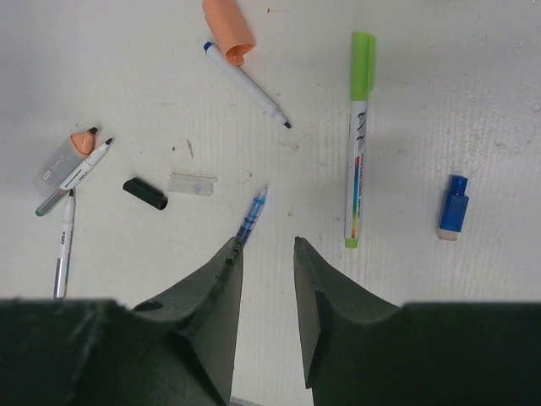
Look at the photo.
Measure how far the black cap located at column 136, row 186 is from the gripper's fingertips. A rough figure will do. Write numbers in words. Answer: One hundred eighty-four millimetres.
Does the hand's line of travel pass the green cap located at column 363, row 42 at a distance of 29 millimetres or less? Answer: No.
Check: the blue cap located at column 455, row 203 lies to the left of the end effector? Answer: No.
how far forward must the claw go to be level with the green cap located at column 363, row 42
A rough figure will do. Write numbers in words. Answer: One hundred twenty-three millimetres.
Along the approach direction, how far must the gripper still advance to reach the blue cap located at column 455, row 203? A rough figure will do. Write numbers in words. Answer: Forty-six millimetres.
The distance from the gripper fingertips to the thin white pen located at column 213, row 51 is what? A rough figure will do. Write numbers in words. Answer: One hundred sixty millimetres.
